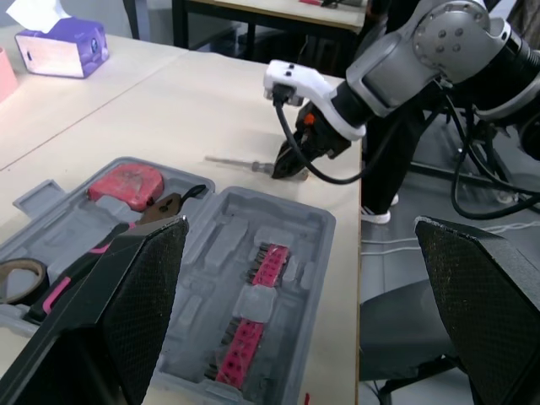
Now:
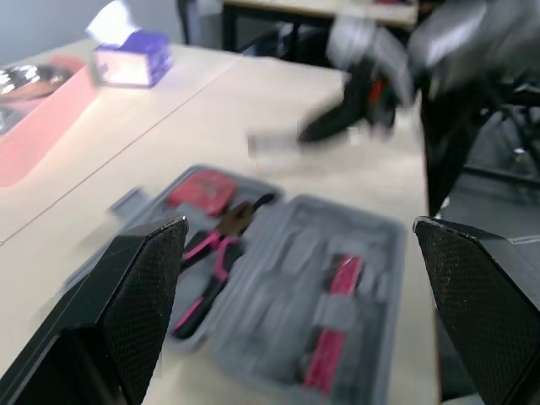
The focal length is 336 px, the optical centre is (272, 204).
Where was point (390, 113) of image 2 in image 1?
moved
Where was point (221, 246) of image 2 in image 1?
hidden
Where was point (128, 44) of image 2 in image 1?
[55, 31]
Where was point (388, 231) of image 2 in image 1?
[318, 222]
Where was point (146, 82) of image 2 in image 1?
[78, 73]
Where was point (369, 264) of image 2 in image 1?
[295, 254]
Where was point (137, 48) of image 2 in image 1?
[66, 36]
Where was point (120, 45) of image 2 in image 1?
[46, 32]
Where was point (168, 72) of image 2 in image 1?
[104, 64]
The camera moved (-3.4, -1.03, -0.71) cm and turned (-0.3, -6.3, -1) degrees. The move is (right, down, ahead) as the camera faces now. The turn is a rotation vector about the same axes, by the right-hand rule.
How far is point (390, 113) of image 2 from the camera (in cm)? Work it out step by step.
Same point in image 1: it moved, so can't triangulate
Depth by eye ≈ 31.2 cm
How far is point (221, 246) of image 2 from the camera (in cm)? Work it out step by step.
Same point in image 1: hidden, so can't triangulate
Depth by eye ≈ 29.8 cm
